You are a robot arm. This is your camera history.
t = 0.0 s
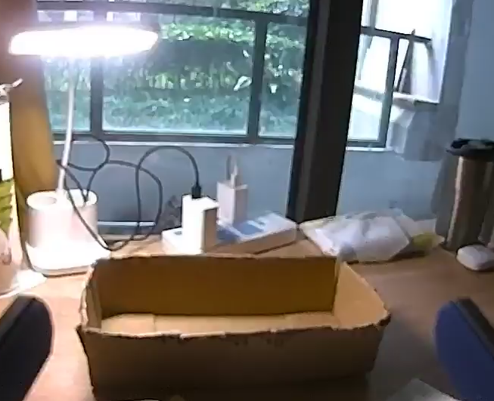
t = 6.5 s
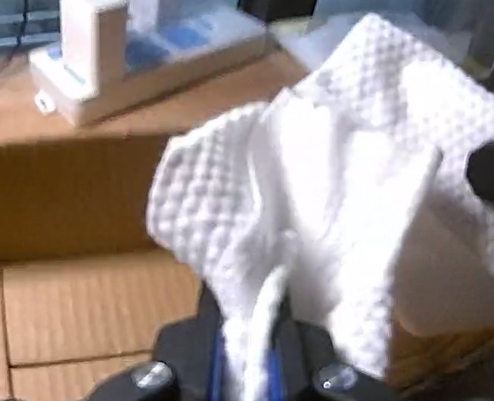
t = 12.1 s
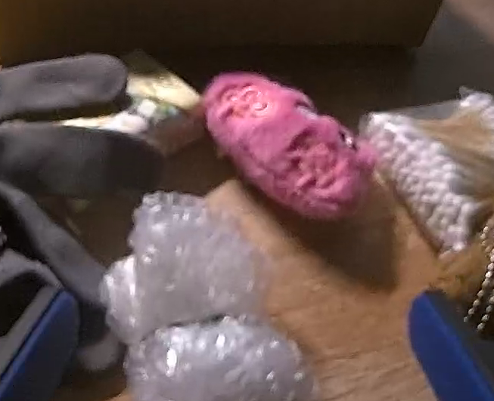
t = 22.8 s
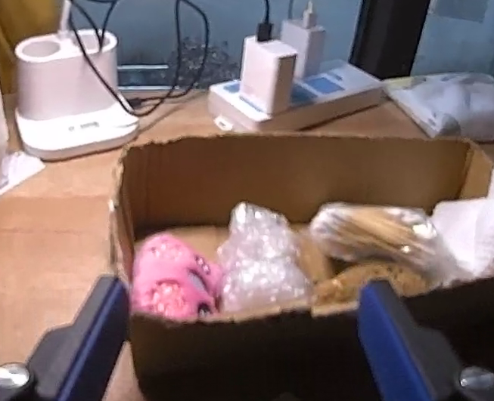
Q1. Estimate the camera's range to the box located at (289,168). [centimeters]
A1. 30

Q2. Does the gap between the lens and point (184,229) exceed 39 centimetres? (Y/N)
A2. N.

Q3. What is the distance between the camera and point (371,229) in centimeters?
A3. 26

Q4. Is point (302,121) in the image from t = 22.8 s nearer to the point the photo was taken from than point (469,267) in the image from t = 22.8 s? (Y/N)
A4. N.

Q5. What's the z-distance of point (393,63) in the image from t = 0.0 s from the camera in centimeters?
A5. 229

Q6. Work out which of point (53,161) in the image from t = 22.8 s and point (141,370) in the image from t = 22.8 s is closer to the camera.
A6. point (141,370) in the image from t = 22.8 s

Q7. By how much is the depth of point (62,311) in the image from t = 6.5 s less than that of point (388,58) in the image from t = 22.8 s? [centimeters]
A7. 40

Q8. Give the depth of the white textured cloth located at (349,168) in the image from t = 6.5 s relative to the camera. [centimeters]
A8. 13

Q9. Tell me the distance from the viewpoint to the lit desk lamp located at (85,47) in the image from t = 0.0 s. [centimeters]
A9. 41

